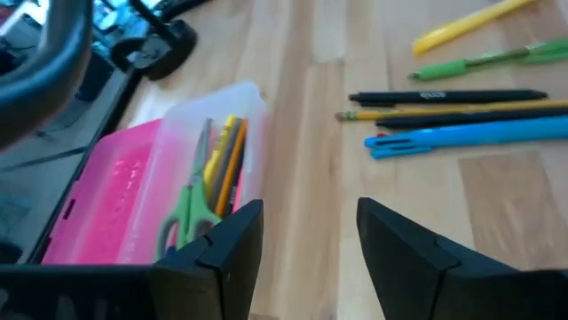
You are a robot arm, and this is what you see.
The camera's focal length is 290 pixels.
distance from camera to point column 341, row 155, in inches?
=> ~10.1 in
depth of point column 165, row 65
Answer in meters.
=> ~0.494 m
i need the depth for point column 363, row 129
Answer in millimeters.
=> ~260 mm
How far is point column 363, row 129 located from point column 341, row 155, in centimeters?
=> ~3.1 cm
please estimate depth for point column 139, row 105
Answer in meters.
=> ~0.496 m
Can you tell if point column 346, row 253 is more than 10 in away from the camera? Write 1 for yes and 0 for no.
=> 0
